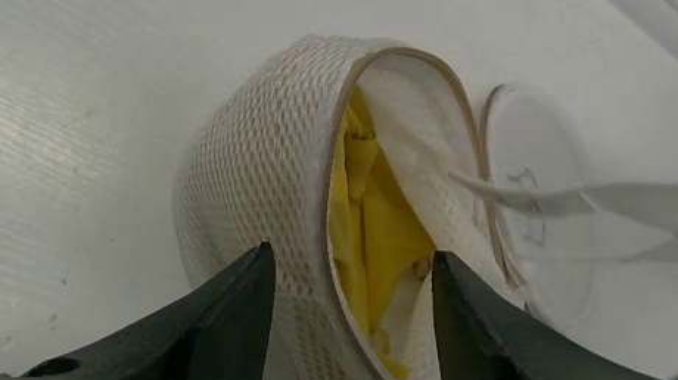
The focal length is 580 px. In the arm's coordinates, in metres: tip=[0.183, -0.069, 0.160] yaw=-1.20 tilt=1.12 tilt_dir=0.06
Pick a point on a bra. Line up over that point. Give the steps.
Bra: pixel (375, 227)
Going straight down, the gripper lands at: (314, 262)
Gap right in the picture ≈ 0.072 m
Gap up in the picture ≈ 0.020 m
Picture right, in the arm's axes = (cos(yaw), sin(yaw)) = (cos(-1.20), sin(-1.20)) = (0.362, -0.932)
Picture up, in the arm's axes = (-sin(yaw), cos(yaw)) = (0.932, 0.362)
Move = gap right × picture right + gap up × picture up = 0.072 × (0.362, -0.932) + 0.020 × (0.932, 0.362) = (0.045, -0.060) m
Target = tip + move = (0.183, -0.069) + (0.045, -0.060) = (0.228, -0.129) m
Distance to move = √(0.045² + (-0.060)²) = 0.075 m
Lined up before the move (within 0.02 m)? 0.075 ≥ 0.02, so no
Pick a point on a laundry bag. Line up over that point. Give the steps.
Laundry bag: pixel (252, 174)
Going straight down, the gripper lands at: (314, 262)
Gap right in the picture ≈ -0.010 m
Gap up in the picture ≈ 0.030 m
Picture right, in the arm's axes = (cos(yaw), sin(yaw)) = (cos(-1.20), sin(-1.20)) = (0.362, -0.932)
Picture up, in the arm's axes = (-sin(yaw), cos(yaw)) = (0.932, 0.362)
Move = gap right × picture right + gap up × picture up = -0.010 × (0.362, -0.932) + 0.030 × (0.932, 0.362) = (0.024, 0.020) m
Target = tip + move = (0.183, -0.069) + (0.024, 0.020) = (0.207, -0.049) m
Distance to move = √(0.024² + 0.020²) = 0.031 m
Lined up before the move (within 0.02 m)? 0.031 ≥ 0.02, so no
